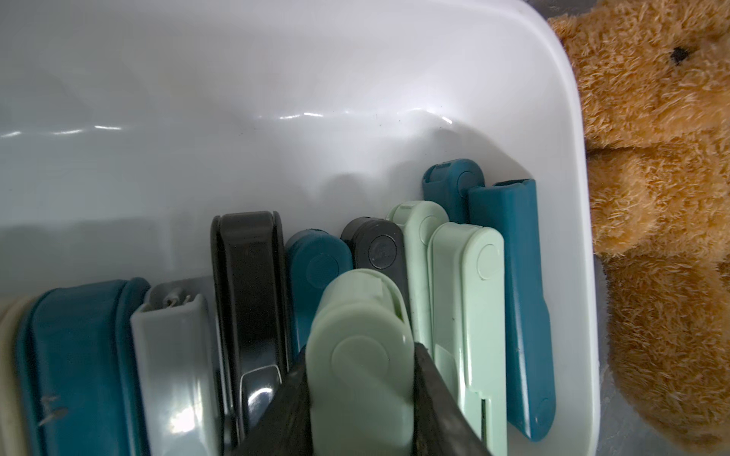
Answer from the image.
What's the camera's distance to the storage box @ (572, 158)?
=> 0.125 m or so.
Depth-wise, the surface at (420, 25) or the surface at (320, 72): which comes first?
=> Should be the surface at (420, 25).
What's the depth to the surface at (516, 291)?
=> Somewhere near 0.134 m.
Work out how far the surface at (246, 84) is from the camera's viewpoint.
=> 0.116 m, roughly.
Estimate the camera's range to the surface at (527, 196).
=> I'd say 0.136 m.
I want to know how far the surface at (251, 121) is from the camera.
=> 0.122 m.
